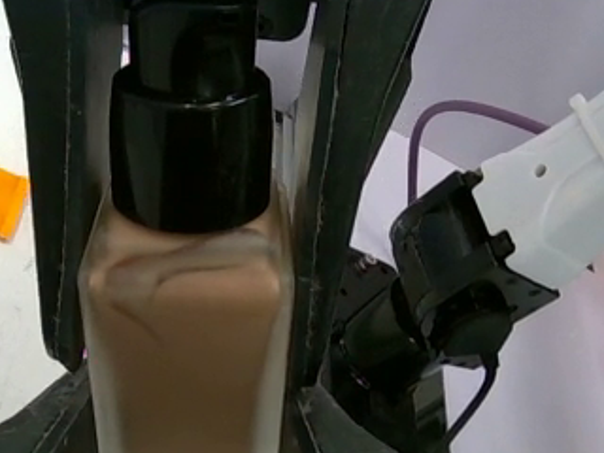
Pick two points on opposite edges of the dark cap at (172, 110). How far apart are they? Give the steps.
True size ~ 2.2 cm
Edges: (112, 110), (270, 110)
Apparent size = 270 - 112 = 158 px
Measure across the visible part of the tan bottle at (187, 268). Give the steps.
True size ~ 2.9 cm
Edges: (83, 268), (289, 268)
Apparent size = 289 - 83 = 206 px
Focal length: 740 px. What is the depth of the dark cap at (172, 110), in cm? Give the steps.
Distance = focal length * true size / apparent size = 740 * 2.2 / 158 = 10.3 cm
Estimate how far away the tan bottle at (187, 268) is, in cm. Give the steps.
Distance = focal length * true size / apparent size = 740 * 2.9 / 206 = 10.4 cm
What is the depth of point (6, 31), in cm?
51.6
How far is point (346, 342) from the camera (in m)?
0.478
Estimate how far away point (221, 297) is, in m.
0.103
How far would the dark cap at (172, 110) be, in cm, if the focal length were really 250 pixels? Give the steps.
Distance = focal length * true size / apparent size = 250 * 2.2 / 158 = 3.5 cm
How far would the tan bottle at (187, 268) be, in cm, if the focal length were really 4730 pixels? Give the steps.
Distance = focal length * true size / apparent size = 4730 * 2.9 / 206 = 66.6 cm
